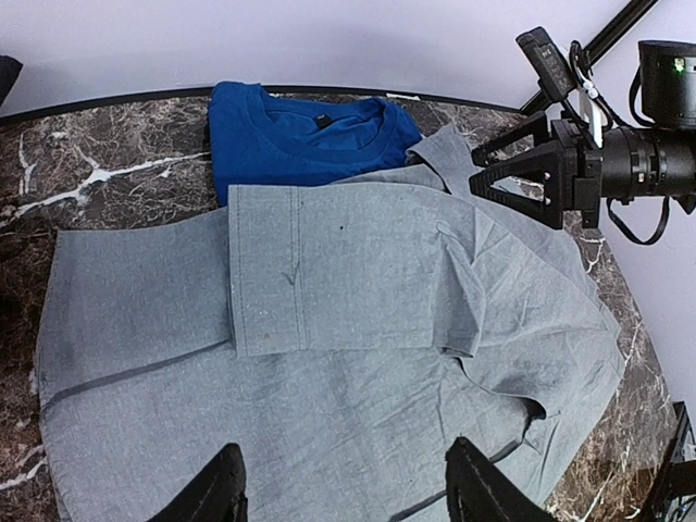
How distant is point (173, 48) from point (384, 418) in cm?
38.3

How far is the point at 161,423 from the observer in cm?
20.5

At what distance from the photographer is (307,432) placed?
23.8 centimetres

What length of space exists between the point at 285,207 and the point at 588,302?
348mm

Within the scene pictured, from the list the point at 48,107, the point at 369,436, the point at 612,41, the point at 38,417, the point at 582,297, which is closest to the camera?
the point at 38,417

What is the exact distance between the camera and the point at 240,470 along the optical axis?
0.256 feet

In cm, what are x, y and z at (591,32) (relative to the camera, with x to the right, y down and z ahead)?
(48.8, -44.5, 50.9)

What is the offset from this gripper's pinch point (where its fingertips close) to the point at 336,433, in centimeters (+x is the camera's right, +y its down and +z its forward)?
(-0.4, 6.6, 15.2)

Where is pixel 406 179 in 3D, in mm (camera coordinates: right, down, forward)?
(62, -76, 336)

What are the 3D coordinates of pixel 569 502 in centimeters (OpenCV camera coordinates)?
(25.5, 26.6, 29.8)

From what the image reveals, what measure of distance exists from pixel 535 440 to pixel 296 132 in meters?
0.377

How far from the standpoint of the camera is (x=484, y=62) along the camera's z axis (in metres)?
0.518

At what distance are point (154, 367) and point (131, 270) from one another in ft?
0.231

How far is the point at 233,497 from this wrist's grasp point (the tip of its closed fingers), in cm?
3.7

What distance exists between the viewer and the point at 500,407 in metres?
0.306

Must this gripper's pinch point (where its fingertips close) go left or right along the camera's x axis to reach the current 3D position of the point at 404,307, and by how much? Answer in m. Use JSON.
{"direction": "right", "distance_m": 0.050}

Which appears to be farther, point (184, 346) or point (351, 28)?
point (351, 28)

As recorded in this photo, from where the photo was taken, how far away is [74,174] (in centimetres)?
24.7

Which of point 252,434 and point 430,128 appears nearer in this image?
point 252,434

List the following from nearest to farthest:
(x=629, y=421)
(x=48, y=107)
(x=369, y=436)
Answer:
1. (x=369, y=436)
2. (x=48, y=107)
3. (x=629, y=421)

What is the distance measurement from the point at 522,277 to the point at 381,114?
0.229 m

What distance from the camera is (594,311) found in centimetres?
36.3

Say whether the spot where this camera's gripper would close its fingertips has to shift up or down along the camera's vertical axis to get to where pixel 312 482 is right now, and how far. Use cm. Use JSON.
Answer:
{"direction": "down", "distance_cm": 9.5}

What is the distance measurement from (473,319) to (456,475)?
24.7cm

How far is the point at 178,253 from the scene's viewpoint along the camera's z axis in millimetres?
250

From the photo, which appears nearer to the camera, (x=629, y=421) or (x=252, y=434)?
(x=252, y=434)

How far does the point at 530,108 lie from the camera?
0.694 meters
